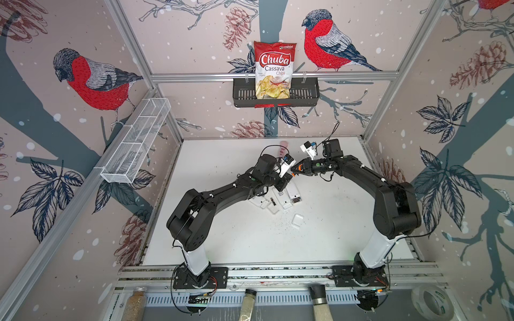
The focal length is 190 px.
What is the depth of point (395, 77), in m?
0.944
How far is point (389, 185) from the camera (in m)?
0.521
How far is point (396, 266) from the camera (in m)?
0.777
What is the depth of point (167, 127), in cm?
115.4
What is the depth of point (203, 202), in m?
0.505
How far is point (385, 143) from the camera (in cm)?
109.6
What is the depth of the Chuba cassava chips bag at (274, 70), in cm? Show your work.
Physical size ≈ 16.9 cm
Edge pixels: (255, 69), (292, 71)
Size in pixels = √((292 − 255)² + (71 − 69)²) = 37 px
Depth = focal length × physical size ÷ size in pixels = 190 × 16.9 ÷ 37 = 86.8 cm
